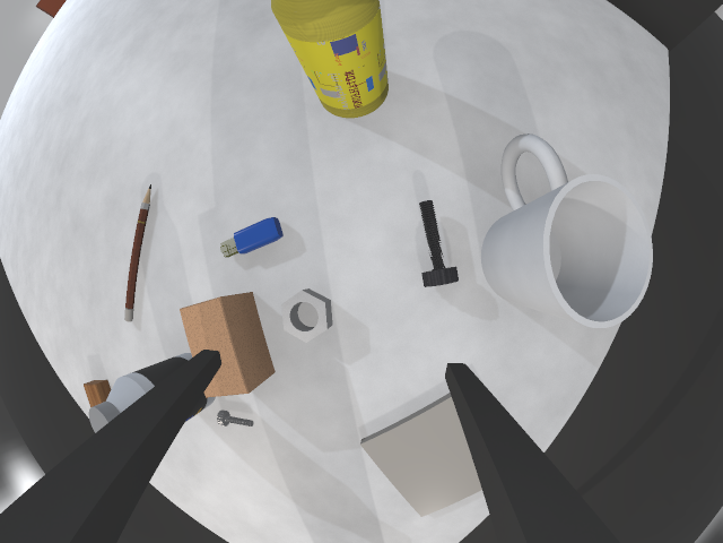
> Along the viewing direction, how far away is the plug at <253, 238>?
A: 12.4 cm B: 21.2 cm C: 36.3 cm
B: 21.2 cm
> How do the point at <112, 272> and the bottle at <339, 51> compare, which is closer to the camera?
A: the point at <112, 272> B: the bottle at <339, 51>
B: the bottle at <339, 51>
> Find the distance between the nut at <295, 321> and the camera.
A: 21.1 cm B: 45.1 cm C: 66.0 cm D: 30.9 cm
A: 21.1 cm
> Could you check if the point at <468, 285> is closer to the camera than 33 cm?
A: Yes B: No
A: Yes
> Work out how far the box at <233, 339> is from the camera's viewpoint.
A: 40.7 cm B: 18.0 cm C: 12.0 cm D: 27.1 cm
B: 18.0 cm
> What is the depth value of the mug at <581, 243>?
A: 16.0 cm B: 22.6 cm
A: 16.0 cm
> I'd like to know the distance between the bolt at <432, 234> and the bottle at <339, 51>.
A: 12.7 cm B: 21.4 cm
A: 12.7 cm
